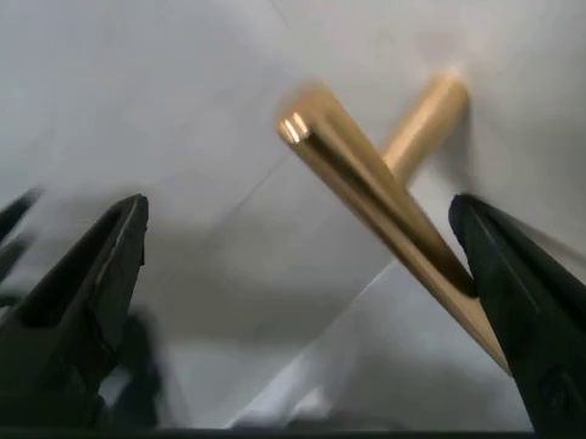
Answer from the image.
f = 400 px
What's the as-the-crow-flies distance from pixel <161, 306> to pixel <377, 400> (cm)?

I get 44.7 centimeters.

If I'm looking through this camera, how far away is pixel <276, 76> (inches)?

Maybe 21.9 inches.

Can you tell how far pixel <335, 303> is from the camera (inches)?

The camera is 34.3 inches from pixel <335, 303>.

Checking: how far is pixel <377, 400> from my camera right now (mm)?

Estimated at 780 millimeters.

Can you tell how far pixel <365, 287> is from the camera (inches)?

Estimated at 34.8 inches.

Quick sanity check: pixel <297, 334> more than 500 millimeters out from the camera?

yes

